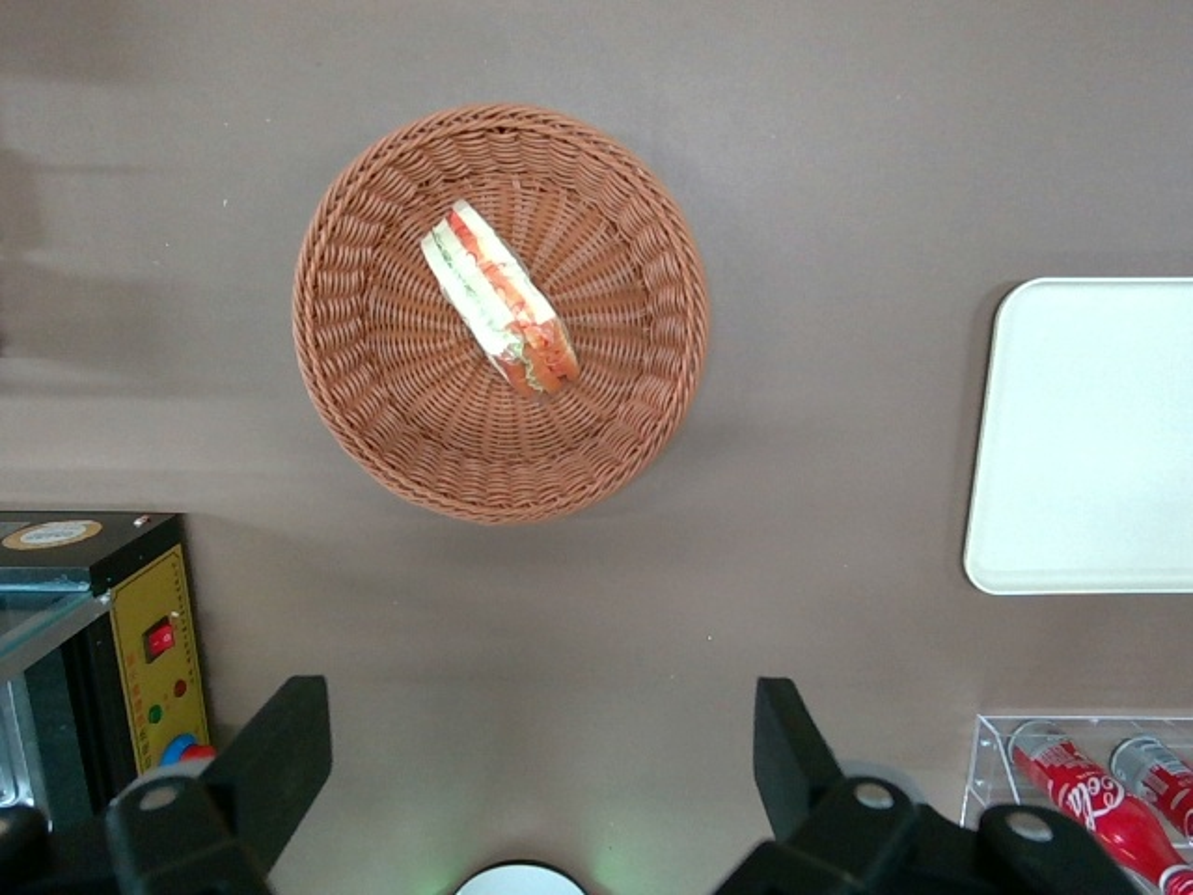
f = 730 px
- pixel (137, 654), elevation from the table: 4 inches.
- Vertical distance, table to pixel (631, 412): 1 inch.
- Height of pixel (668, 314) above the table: 1 inch.
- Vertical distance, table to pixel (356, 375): 1 inch.
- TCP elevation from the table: 17 inches.
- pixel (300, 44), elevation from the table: 0 inches.
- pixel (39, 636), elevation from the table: 7 inches.
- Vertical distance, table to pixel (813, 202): 0 inches.
